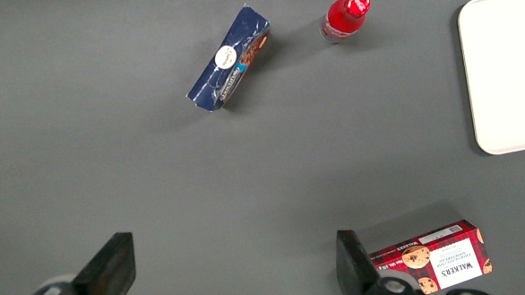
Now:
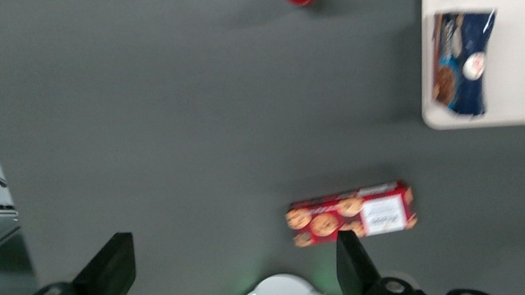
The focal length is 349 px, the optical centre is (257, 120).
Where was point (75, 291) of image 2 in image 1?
on the gripper
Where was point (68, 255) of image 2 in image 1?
out of view
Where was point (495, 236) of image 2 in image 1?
out of view
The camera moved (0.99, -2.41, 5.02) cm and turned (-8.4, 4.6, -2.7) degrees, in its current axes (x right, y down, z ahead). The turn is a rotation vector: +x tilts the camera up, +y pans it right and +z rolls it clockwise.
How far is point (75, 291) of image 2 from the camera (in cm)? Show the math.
In image 1: it moves with the camera, so can't triangulate
Depth ~ 10.8 cm
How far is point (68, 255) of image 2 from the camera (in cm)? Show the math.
In image 1: out of view, so can't triangulate
Depth ~ 75.0 cm
